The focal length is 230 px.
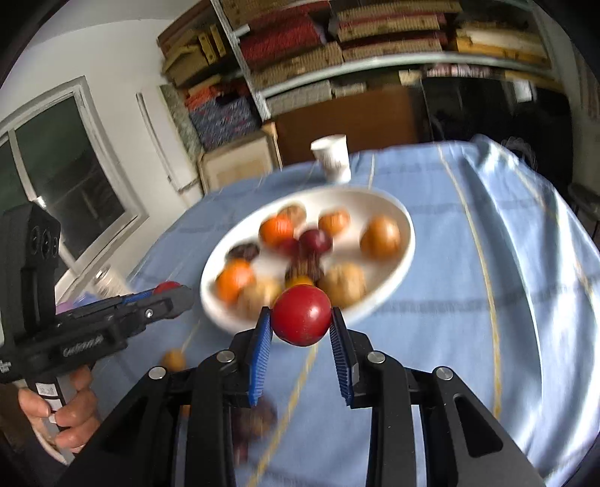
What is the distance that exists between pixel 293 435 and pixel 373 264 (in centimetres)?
18.1

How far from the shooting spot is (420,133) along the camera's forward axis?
956mm

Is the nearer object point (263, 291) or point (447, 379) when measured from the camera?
point (447, 379)

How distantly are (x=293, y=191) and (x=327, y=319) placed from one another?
417mm

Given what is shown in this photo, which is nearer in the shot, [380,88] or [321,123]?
[380,88]

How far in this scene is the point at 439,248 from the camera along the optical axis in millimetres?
228

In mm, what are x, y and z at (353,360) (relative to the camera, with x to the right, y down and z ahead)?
(19, 39, 78)

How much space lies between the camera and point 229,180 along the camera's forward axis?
4.752 ft

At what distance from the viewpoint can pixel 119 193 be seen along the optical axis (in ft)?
3.55

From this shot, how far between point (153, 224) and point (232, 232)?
4.199 ft

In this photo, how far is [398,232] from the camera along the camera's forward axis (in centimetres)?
21.6

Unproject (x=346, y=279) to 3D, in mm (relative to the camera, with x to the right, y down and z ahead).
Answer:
(37, 20, 188)

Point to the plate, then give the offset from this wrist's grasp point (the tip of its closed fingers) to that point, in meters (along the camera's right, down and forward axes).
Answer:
(409,244), offset (0.099, -0.047, 0.070)

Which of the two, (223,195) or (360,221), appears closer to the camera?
(360,221)

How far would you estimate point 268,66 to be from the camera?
968 mm

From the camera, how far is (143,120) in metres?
1.07

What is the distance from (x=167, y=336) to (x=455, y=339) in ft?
1.08

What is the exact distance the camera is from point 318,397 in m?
0.15
